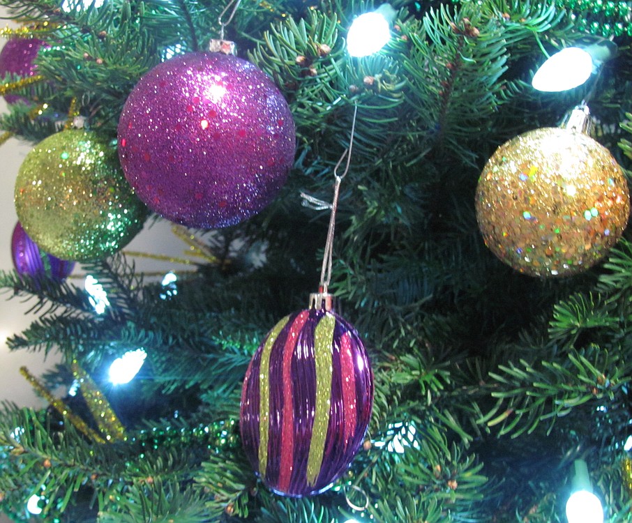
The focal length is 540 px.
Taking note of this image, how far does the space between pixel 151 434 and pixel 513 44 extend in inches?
15.8

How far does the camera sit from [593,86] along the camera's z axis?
34 centimetres

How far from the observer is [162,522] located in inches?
12.7

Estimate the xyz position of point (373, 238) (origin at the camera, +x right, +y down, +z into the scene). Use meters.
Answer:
(0.06, -0.02, 0.53)

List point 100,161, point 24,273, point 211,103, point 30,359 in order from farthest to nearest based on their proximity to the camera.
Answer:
point 30,359
point 24,273
point 100,161
point 211,103

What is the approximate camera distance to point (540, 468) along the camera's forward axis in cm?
39

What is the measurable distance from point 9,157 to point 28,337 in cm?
51

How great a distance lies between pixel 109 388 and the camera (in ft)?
1.79

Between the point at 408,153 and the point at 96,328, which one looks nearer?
the point at 408,153

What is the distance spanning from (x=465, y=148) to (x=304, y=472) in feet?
0.82

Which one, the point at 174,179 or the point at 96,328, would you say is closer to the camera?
the point at 174,179

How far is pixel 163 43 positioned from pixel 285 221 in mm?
226

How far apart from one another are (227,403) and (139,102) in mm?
235

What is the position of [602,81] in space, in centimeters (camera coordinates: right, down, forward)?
(21, -13, 39)

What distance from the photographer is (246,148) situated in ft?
1.02

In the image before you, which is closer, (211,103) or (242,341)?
(211,103)

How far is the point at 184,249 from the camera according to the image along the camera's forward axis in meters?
0.83

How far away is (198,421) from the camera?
1.51 feet

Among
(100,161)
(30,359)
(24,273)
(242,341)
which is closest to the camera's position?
(100,161)

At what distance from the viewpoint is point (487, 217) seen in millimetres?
322

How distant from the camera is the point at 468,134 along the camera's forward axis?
39cm

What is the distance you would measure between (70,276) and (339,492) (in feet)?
1.29

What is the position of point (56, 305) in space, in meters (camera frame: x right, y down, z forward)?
(-0.25, 0.04, 0.51)
